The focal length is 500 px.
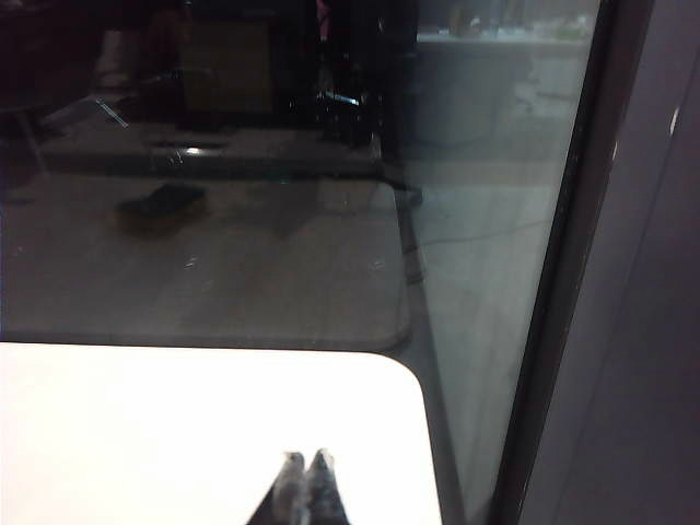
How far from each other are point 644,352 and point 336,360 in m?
0.249

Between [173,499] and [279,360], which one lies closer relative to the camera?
[173,499]

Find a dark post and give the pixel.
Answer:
[569, 275]

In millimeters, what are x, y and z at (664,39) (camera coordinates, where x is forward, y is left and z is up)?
(287, -178, 127)

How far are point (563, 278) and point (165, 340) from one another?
349mm

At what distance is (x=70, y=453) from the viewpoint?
0.337 metres

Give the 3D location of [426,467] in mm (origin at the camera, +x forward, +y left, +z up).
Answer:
(336, -47, -139)

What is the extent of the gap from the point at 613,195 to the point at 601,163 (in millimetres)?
24

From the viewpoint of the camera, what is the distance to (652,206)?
0.336 metres

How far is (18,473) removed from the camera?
321mm

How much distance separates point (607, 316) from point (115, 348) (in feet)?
1.343

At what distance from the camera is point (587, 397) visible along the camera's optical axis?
417mm

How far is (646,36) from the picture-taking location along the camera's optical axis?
28.7cm

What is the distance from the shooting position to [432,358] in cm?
49.6

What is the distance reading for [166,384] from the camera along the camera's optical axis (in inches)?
15.75

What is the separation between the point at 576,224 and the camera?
1.230ft

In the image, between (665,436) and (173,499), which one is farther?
(665,436)
